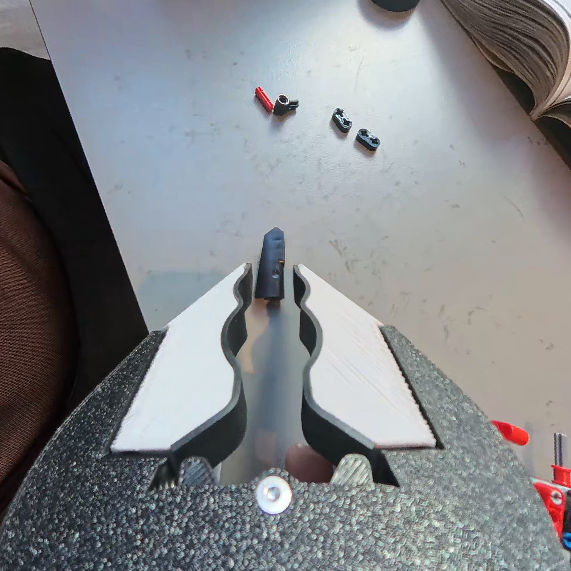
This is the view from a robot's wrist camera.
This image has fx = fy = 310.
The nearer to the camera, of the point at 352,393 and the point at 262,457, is the point at 352,393.
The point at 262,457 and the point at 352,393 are 8.9 centimeters apart.
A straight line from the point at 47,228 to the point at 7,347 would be 10.3 centimeters long.
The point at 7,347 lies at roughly 15.6 centimeters from the camera.
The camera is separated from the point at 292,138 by 18.9 centimeters.
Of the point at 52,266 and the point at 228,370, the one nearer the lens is the point at 228,370.
